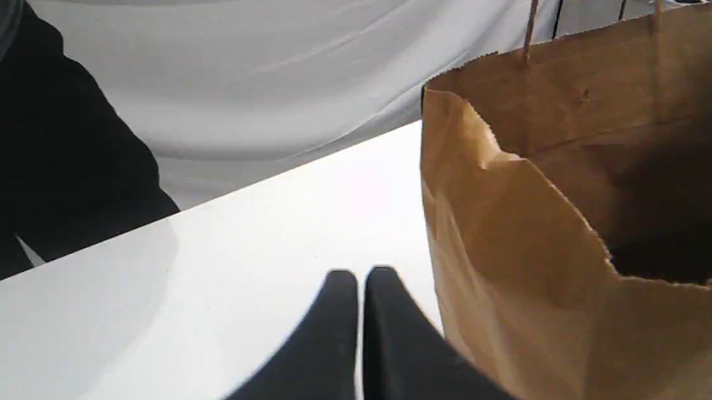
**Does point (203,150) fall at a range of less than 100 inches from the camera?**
yes

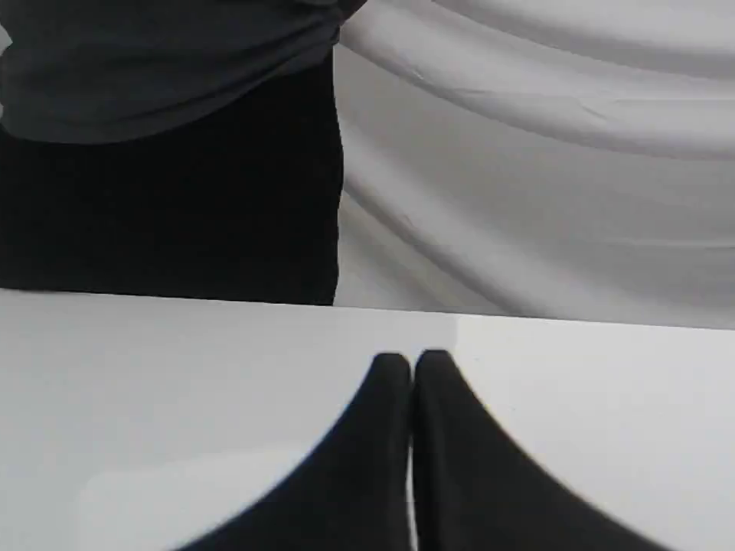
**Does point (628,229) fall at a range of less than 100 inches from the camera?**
yes

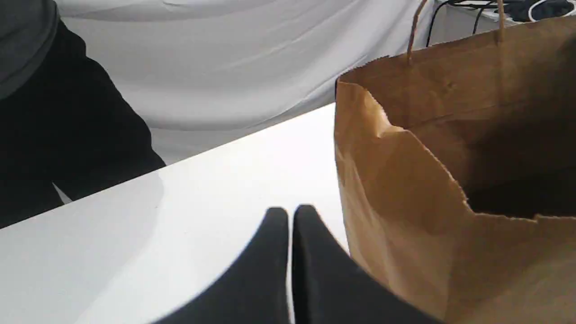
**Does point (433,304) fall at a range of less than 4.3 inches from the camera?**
no

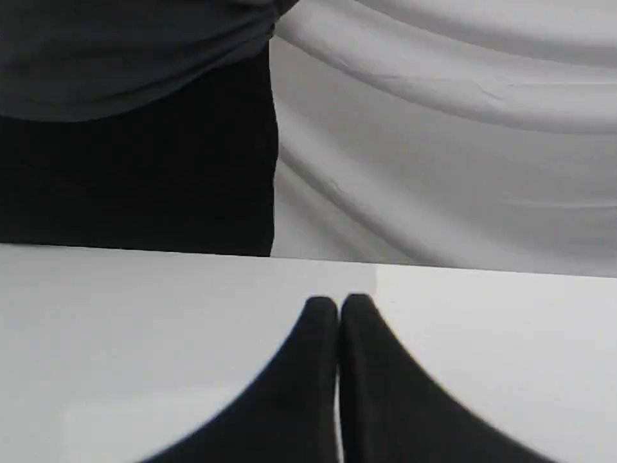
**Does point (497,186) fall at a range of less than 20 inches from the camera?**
no

